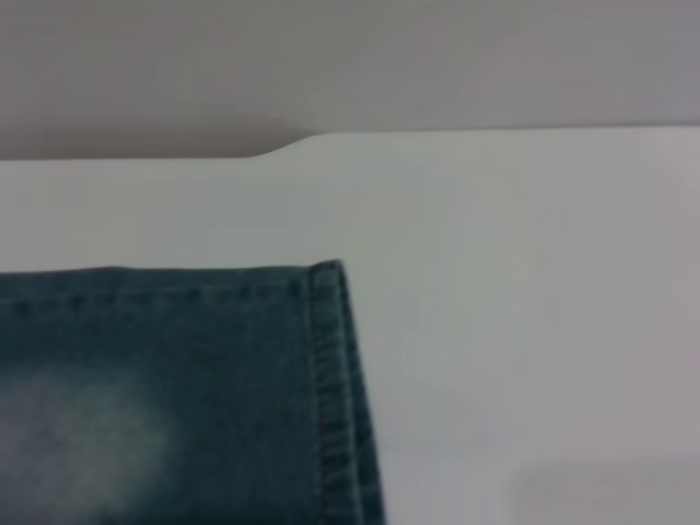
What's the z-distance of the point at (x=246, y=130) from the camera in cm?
about 44.3 cm
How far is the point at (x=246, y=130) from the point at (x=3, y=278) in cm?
about 17.2 cm
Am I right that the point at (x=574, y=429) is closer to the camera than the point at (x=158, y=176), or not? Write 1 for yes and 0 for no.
1
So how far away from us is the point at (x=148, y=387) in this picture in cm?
about 32.8 cm
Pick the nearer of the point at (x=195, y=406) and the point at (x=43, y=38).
the point at (x=195, y=406)
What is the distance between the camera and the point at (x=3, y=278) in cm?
about 36.3 cm
